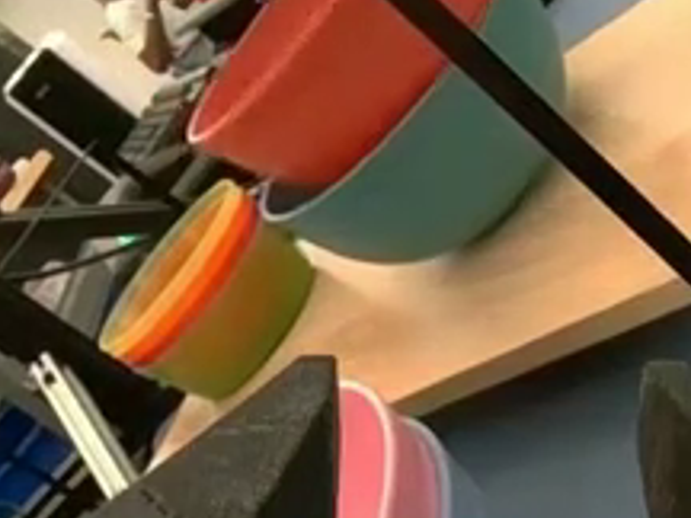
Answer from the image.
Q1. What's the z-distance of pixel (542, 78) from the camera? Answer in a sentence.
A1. It's about 14.4 in away.

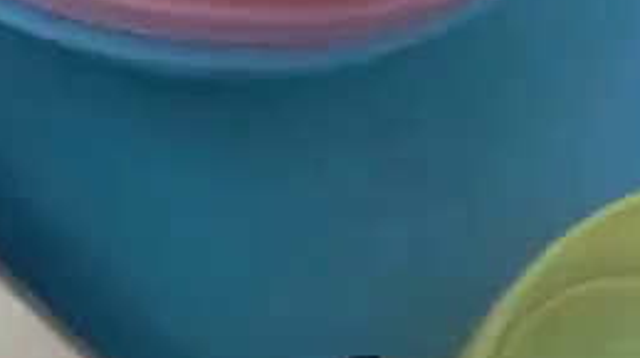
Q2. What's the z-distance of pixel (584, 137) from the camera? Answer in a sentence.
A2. It's about 8.1 in away.

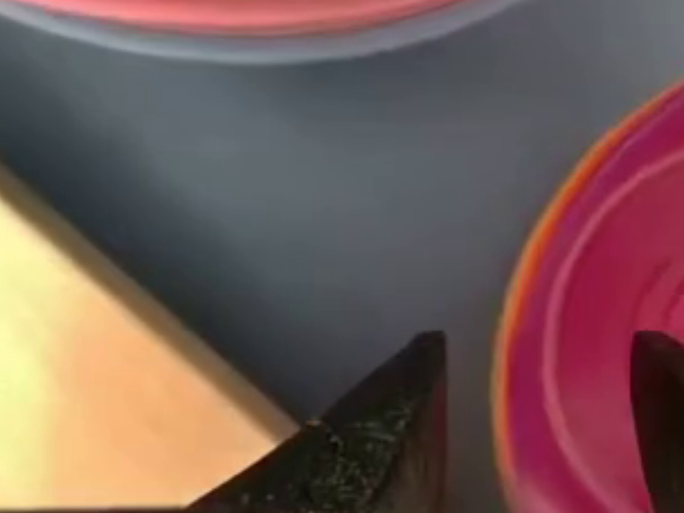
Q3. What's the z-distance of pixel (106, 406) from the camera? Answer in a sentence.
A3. It's about 4.9 in away.

